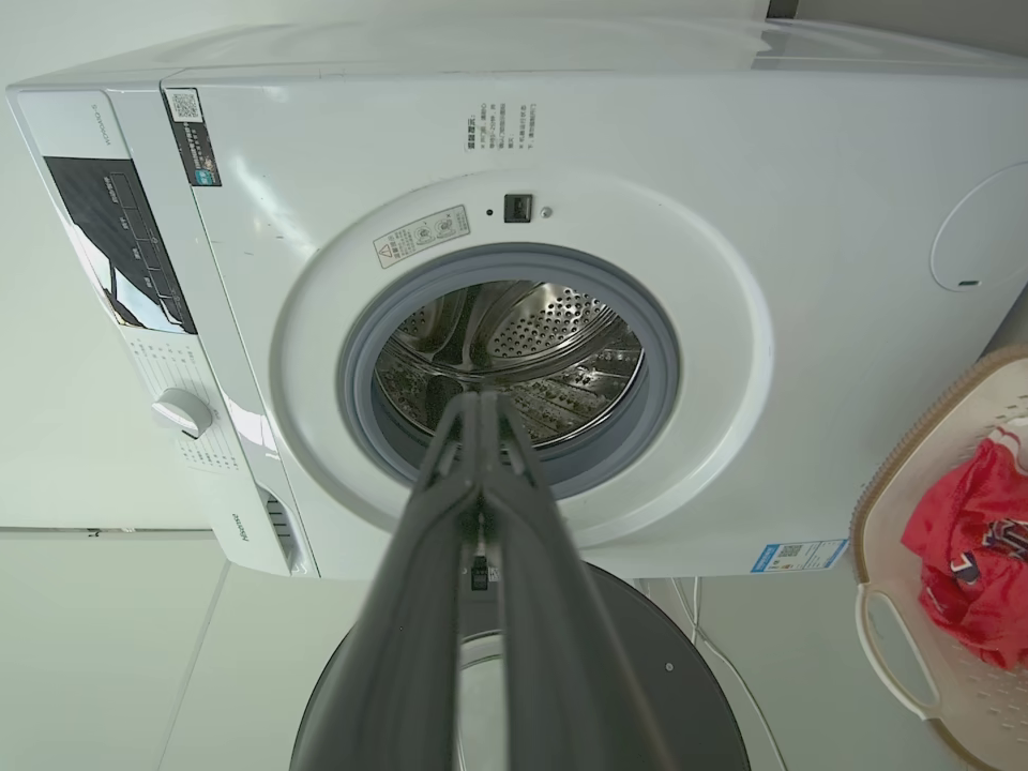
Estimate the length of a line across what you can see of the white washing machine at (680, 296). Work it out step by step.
True size ≈ 80.8 cm
Edge pixels: (101, 298), (1017, 295)
Apparent size = sqrt((1017 - 101)^2 + (298 - 295)^2) = 916 px
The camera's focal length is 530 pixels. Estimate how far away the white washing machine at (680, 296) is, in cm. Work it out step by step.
Depth = focal length * true size / apparent size = 530 * 80.8 / 916 = 46.8 cm
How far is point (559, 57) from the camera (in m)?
0.382
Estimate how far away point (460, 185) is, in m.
0.405
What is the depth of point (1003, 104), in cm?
35.5
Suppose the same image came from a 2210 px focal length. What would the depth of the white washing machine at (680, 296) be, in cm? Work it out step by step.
Depth = focal length * true size / apparent size = 2210 * 80.8 / 916 = 194.9 cm
